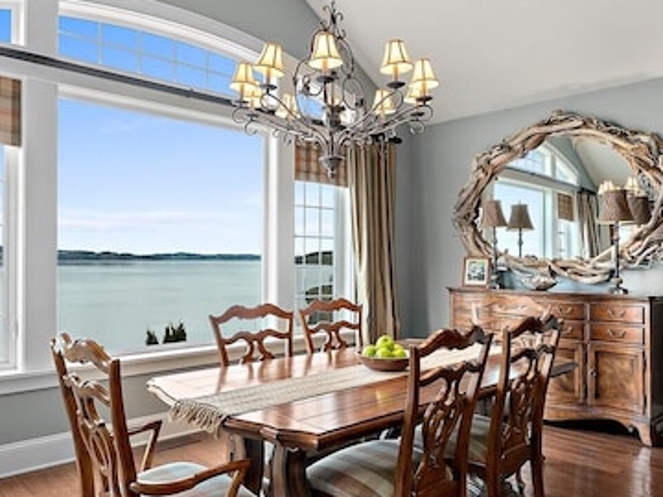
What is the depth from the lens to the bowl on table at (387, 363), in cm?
277.5
